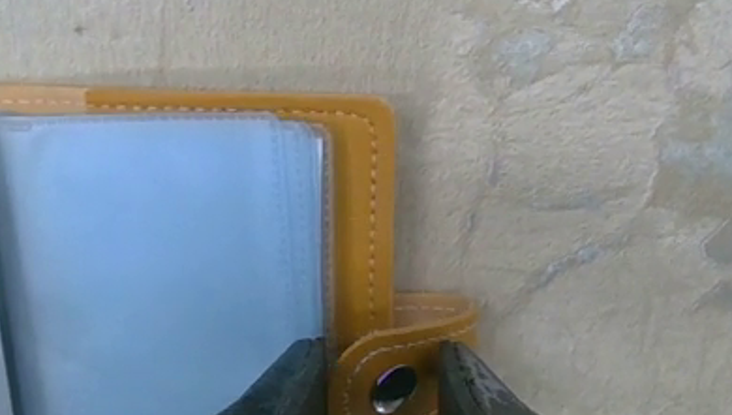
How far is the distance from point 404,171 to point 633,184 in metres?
0.046

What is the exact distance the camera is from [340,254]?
0.524 ft

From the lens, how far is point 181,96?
0.524ft

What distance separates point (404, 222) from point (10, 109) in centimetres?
8.0

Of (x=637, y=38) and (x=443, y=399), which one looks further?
(x=637, y=38)

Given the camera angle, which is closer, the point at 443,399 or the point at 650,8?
the point at 443,399

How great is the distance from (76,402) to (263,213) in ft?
0.186

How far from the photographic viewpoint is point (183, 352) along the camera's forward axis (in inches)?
6.42

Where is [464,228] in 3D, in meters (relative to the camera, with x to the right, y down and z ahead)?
(0.020, 0.004, 0.166)

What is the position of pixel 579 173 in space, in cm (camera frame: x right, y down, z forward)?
(4.3, -0.7, 16.2)

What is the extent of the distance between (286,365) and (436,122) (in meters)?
0.060

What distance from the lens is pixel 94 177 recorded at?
0.155m

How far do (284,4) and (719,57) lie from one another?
0.084 metres

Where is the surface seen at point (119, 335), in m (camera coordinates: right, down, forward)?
(-0.049, 0.025, 0.162)

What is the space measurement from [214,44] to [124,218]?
3.7 cm

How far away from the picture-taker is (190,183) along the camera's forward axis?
0.506 feet

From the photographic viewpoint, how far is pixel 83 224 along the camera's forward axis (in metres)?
0.157

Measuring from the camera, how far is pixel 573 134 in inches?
6.31

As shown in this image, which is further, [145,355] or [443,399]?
[145,355]

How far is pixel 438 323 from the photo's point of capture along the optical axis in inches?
6.29

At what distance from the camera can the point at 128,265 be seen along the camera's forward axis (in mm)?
158
